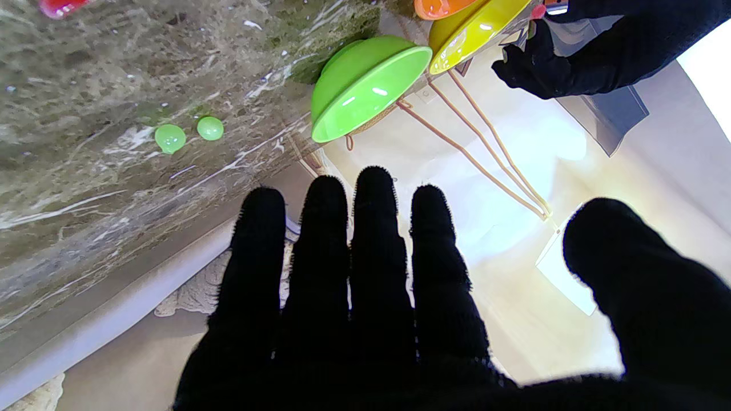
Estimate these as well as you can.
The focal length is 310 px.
Operator: Estimate depth: the point at x=676, y=101.
[A] 225.9 cm
[B] 54.9 cm
[C] 111.4 cm
Robot: C
Operator: For the point at x=129, y=231 and the point at x=651, y=87, which is farther from the camera?
[A] the point at x=129, y=231
[B] the point at x=651, y=87
Robot: B
Operator: What depth does the camera see the point at x=681, y=142 at?
[A] 103.7 cm
[B] 59.5 cm
Robot: A
Operator: Please compare the point at x=80, y=305 and the point at x=89, y=27 and say which is nearer to the camera.
[A] the point at x=80, y=305
[B] the point at x=89, y=27
Robot: B
Operator: Tell me the distance from the viewpoint to the point at x=709, y=209.
[A] 56.8 cm
[B] 96.0 cm
Robot: B
